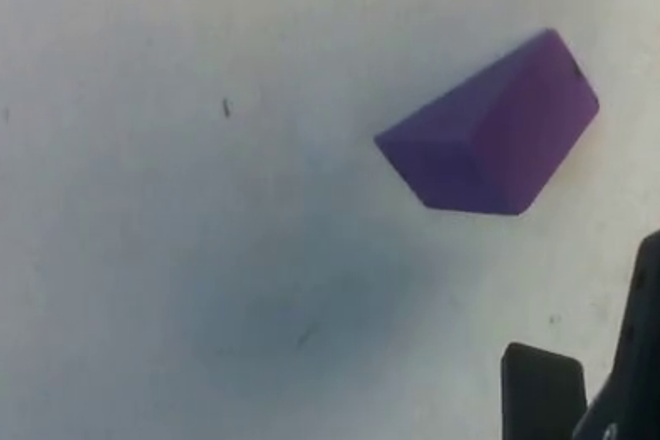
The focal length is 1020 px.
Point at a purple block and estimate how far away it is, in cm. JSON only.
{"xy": [482, 148], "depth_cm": 25.9}
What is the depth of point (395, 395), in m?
0.357
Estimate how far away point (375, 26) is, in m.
0.266
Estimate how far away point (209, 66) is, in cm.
27.0
